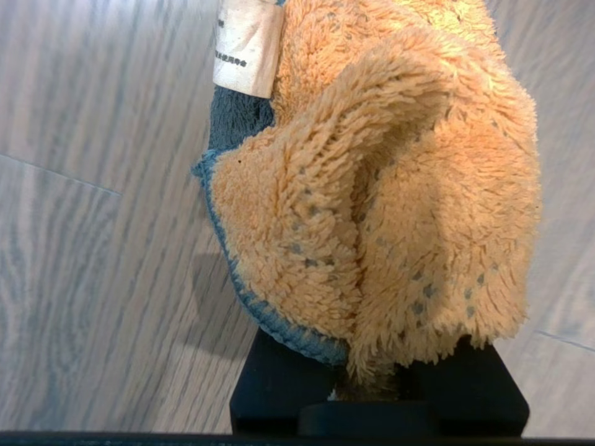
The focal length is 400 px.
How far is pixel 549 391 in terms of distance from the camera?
0.799 feet

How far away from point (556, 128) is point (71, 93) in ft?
0.827

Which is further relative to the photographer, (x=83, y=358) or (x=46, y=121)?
(x=83, y=358)

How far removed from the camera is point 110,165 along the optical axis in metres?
0.208

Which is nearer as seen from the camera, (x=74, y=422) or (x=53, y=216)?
(x=53, y=216)

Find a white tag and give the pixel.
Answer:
[246, 46]

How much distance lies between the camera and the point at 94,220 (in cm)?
21.5

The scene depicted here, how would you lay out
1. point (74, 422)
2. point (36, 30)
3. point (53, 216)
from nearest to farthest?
point (36, 30) < point (53, 216) < point (74, 422)

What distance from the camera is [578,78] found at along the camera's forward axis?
0.653 feet

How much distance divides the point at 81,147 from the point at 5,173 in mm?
42

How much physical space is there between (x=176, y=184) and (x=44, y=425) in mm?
170

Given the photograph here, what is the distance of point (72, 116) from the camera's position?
20.3 centimetres

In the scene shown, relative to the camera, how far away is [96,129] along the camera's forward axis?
0.204m

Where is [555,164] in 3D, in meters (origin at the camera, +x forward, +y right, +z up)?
(0.209, 0.143, 0.033)

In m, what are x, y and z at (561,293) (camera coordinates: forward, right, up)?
(0.228, 0.160, -0.043)

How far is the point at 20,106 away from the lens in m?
0.202

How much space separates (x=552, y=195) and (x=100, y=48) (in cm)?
25.0

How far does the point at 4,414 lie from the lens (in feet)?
0.798
